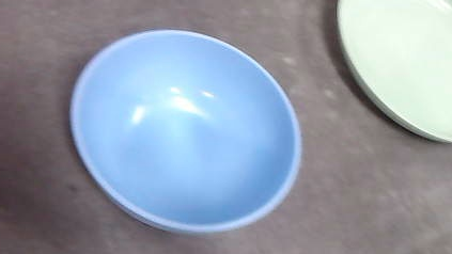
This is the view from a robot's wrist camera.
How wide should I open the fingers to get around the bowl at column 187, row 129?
I'd estimate 14.0 cm.
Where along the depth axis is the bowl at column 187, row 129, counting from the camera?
34.4 cm or so.
